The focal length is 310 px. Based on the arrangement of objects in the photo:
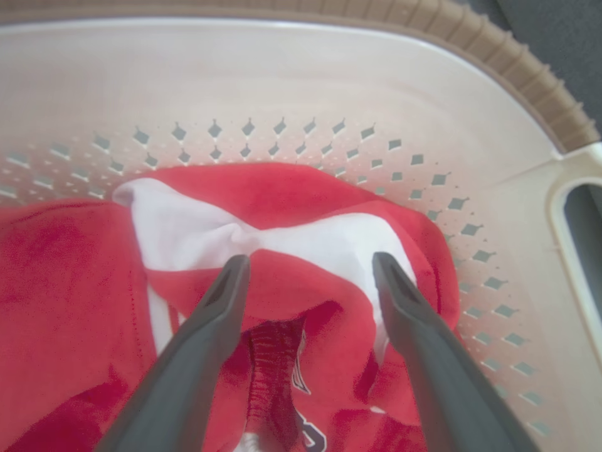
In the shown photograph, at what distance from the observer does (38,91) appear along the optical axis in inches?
4.07

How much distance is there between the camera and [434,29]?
96mm

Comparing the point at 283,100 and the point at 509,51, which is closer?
the point at 509,51

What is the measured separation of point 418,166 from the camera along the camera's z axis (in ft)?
0.45

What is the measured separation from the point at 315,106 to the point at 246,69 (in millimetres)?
32

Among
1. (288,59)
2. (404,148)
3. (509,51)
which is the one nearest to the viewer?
(509,51)

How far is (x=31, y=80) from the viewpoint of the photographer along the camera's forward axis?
99 millimetres

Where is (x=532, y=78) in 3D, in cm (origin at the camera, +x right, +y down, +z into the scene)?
(6.9, -4.4, 8.6)

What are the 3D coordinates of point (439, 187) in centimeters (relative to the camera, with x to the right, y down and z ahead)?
(6.2, -1.7, 13.4)

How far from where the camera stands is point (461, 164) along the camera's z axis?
12.2 centimetres

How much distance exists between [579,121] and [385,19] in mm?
66

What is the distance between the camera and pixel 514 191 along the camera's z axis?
10.8 cm

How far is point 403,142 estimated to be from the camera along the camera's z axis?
5.27 inches

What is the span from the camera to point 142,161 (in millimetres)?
147

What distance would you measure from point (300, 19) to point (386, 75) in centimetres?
3.7

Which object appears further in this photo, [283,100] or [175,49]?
[283,100]

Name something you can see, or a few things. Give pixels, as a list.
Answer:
- clothing [41, 295]

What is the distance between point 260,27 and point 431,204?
3.99 inches
